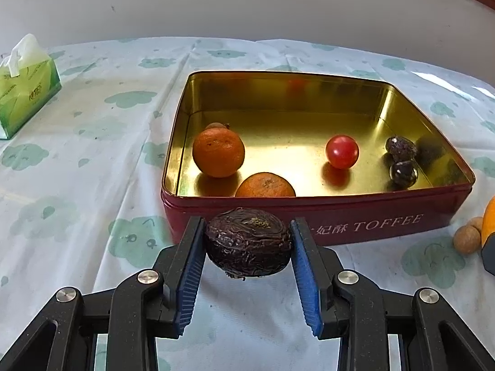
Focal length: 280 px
**Question:** Suppose the wrist-camera picture is spun 180 degrees. Of the wrinkly dark passion fruit at <248, 242> or the cherry tomato at <342, 151>, which ends up closer to the image's top?
**Answer:** the wrinkly dark passion fruit

**Question:** Someone sees this photo directly on a screen. Which half, left or right, should they look at to find the cherry tomato at <342, 151>?
**Answer:** right

**Question:** Using screen coordinates where y increases downward, is the dy needed to move a cursor from the wrinkly dark passion fruit at <248, 242> to the cherry tomato at <342, 151> positive or negative?
**Answer:** negative

**Question:** Which object has less sideways clearance from the picture's right border, the wrinkly dark passion fruit at <248, 242> or the cherry tomato at <342, 151>?
**Answer:** the cherry tomato

**Question:** If I add a logo on one half, which half keeps it off the part of the toffee tin at <336, 214>, right or left?
**Answer:** left

